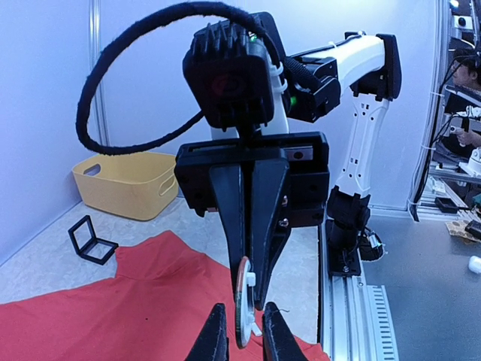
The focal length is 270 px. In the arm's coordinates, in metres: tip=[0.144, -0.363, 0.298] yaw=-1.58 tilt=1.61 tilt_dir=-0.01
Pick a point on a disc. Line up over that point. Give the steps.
Disc: pixel (246, 278)
Spot straight below the gripper: (243, 335)
Gap right in the image ≈ 0.002 m
Gap up in the image ≈ 0.020 m
Image right, in the arm's axes = (cos(yaw), sin(yaw)) = (cos(-1.58), sin(-1.58)) = (-0.009, -1.000)
Image up, in the arm's axes = (-sin(yaw), cos(yaw)) = (1.000, -0.009)
Move = gap right × image right + gap up × image up = 0.002 × (-0.009, -1.000) + 0.020 × (1.000, -0.009) = (0.020, -0.002) m
Target = tip + move = (0.144, -0.363) + (0.020, -0.002) = (0.164, -0.365) m
Length of the move = √(0.020² + (-0.002)²) = 0.02010 m
Lined up to begin with (within 0.02 m)? 0.02010 ≥ 0.02, so no
